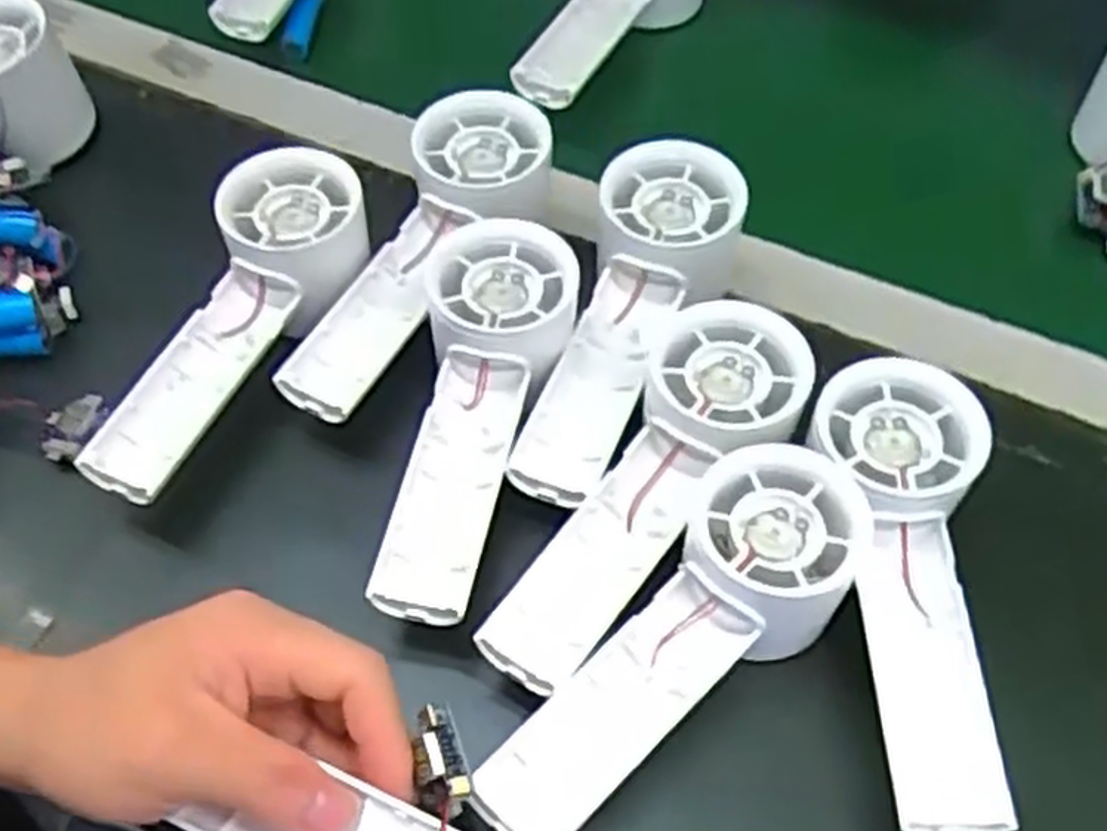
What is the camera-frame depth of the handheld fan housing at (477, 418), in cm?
40.0
